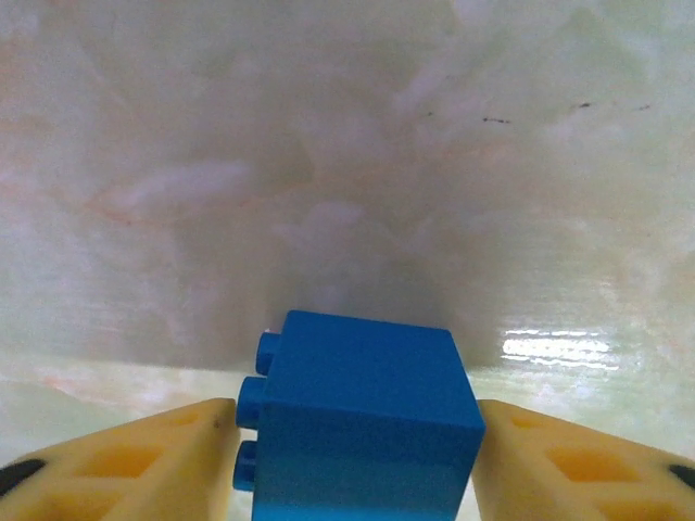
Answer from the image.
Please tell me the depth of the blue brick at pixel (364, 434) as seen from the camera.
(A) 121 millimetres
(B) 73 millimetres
B
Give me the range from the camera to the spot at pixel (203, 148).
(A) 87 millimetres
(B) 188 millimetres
A
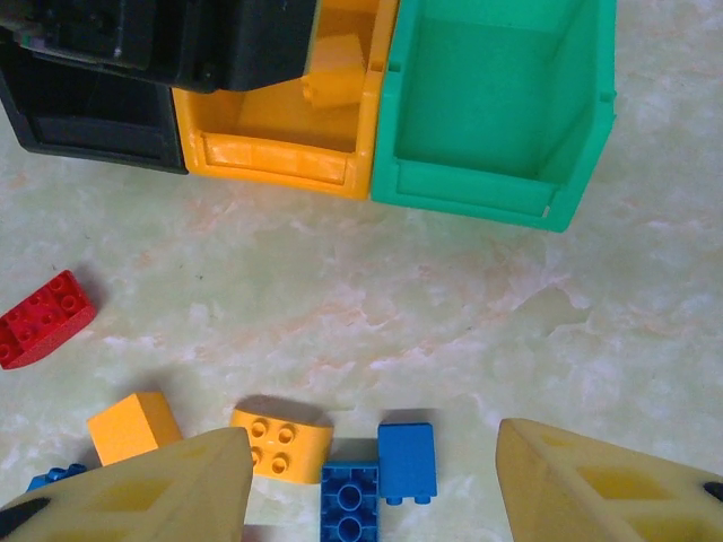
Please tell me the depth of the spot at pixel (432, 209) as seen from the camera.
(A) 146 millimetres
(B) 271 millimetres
B
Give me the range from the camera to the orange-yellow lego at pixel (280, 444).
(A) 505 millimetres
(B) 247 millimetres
B
